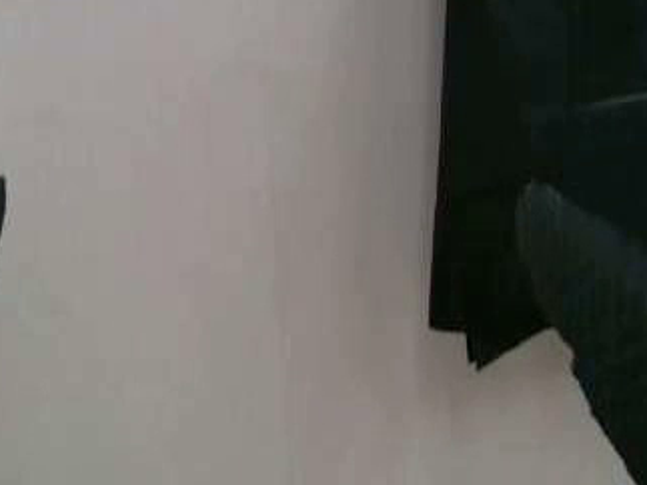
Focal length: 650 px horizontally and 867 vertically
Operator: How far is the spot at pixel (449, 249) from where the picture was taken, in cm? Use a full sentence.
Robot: Seen from the camera, the spot at pixel (449, 249) lies at a depth of 45.6 cm.
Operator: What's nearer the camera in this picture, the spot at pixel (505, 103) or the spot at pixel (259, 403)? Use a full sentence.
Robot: The nearer to the camera, of the spot at pixel (505, 103) and the spot at pixel (259, 403), is the spot at pixel (505, 103).
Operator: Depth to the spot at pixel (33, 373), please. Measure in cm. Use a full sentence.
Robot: From the lens, the spot at pixel (33, 373) is about 51.1 cm away.
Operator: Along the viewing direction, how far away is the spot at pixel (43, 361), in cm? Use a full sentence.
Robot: The distance from the camera to the spot at pixel (43, 361) is 50.8 cm.
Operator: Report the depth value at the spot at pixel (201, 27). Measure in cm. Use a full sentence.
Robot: The photo places the spot at pixel (201, 27) at a depth of 44.6 cm.
